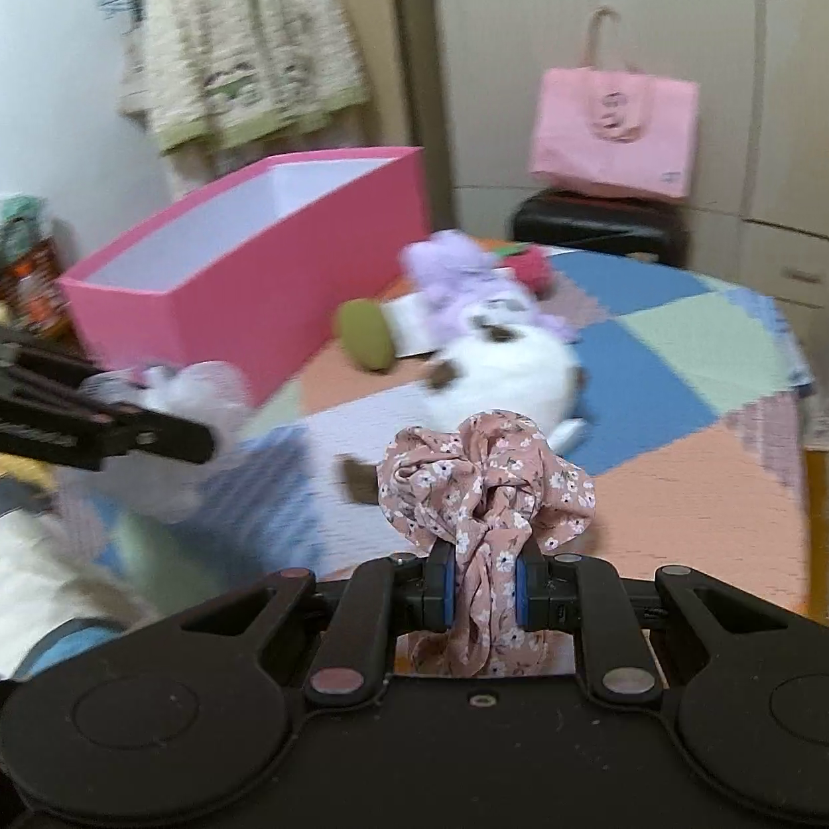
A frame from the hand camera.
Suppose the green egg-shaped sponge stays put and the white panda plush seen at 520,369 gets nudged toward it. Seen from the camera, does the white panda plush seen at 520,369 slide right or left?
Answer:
left
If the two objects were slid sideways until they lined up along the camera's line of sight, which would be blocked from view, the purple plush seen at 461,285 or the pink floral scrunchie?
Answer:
the purple plush
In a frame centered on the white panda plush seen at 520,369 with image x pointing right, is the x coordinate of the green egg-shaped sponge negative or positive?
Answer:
negative
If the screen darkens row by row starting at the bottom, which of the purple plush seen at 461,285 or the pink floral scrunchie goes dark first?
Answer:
the pink floral scrunchie
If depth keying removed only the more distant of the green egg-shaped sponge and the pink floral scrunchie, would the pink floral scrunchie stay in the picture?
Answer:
yes
